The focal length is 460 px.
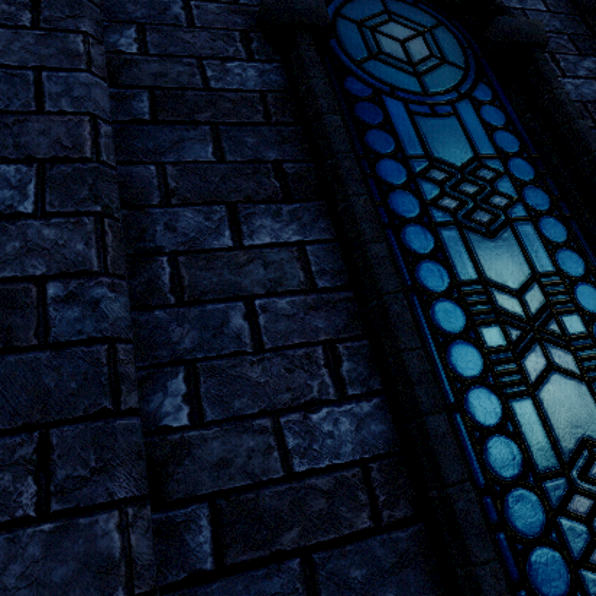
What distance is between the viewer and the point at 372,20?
7.96ft

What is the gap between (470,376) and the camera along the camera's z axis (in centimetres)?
161

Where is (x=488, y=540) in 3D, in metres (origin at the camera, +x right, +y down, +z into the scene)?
(0.50, 0.64, 1.23)

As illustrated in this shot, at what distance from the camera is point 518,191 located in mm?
2111

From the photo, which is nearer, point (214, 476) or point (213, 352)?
point (214, 476)

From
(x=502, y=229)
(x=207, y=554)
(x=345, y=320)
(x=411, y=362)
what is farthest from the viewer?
(x=502, y=229)

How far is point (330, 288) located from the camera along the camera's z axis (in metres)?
1.60

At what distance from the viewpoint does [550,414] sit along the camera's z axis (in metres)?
1.63

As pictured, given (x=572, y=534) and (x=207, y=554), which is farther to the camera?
(x=572, y=534)

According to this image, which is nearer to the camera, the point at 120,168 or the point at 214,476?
the point at 214,476

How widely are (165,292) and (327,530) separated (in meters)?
0.83

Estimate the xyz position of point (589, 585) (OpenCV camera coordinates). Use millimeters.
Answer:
(865, 855, 1392)

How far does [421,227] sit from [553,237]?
0.63 metres

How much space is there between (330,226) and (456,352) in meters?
0.64

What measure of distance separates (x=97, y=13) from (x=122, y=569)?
1.77 metres

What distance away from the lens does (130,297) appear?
1399 mm

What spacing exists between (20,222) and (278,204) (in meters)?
0.84

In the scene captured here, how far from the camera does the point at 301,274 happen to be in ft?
5.23

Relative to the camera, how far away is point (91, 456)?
989 mm

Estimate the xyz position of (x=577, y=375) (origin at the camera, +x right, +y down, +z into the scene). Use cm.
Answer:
(103, 29, 173)

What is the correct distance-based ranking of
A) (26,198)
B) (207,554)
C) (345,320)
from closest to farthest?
(207,554)
(26,198)
(345,320)

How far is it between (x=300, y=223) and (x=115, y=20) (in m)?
1.19

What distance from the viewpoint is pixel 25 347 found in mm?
1053
